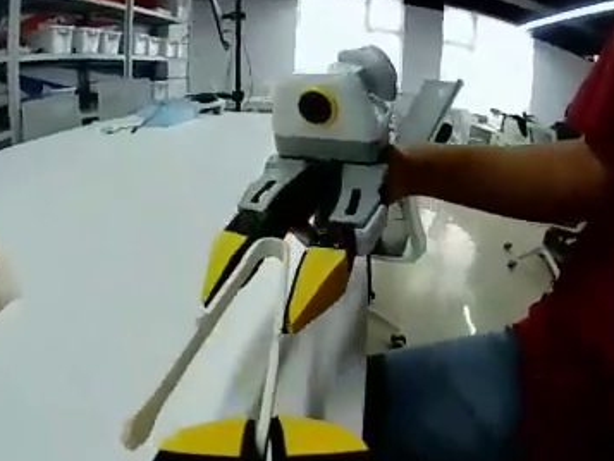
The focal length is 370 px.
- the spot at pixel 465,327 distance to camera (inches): 64
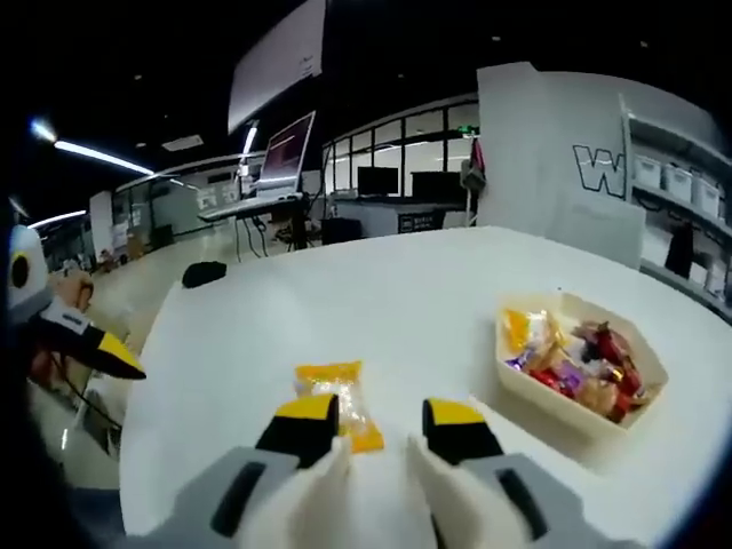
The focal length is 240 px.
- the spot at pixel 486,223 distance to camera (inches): 92
